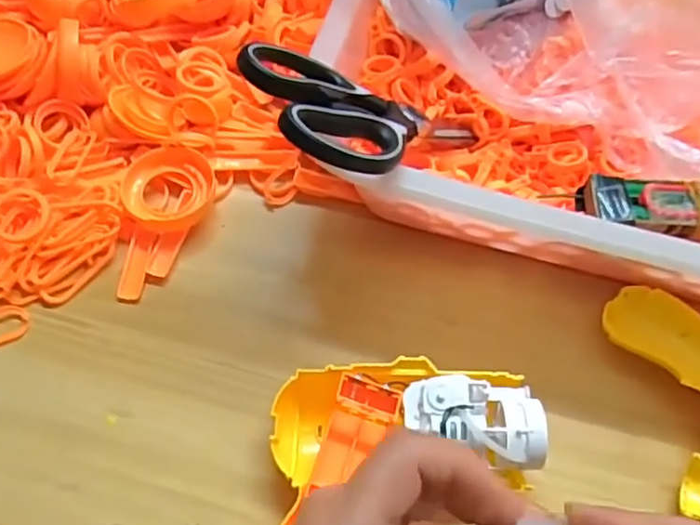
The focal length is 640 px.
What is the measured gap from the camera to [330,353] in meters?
0.378

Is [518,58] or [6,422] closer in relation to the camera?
[6,422]

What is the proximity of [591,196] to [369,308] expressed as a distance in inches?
5.62

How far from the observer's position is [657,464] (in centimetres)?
34.0

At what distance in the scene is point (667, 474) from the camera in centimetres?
33.7

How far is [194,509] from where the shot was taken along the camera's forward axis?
337mm

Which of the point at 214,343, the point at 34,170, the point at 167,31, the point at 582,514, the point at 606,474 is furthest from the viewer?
the point at 167,31

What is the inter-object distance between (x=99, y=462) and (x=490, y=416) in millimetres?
210

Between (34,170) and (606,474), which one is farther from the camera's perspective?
(34,170)

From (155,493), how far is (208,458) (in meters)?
0.032

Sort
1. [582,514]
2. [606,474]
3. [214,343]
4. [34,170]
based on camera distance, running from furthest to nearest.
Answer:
1. [34,170]
2. [214,343]
3. [606,474]
4. [582,514]

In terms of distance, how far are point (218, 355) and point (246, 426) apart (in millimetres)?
44

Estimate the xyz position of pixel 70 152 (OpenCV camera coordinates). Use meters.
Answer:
(-0.188, -0.074, 0.430)

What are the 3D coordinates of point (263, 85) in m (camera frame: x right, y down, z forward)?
(-0.040, -0.082, 0.298)

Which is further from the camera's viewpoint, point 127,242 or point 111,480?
point 127,242

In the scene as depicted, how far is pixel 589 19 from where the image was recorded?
0.398 meters

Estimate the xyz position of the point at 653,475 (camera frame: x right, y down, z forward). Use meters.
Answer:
(0.160, 0.112, 0.338)

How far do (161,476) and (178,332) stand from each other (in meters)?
0.081

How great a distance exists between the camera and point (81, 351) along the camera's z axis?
1.235ft

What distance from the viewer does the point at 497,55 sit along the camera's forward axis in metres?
0.416

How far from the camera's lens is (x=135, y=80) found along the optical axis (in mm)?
455

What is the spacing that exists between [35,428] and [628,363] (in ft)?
1.092

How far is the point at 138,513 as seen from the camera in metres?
0.336
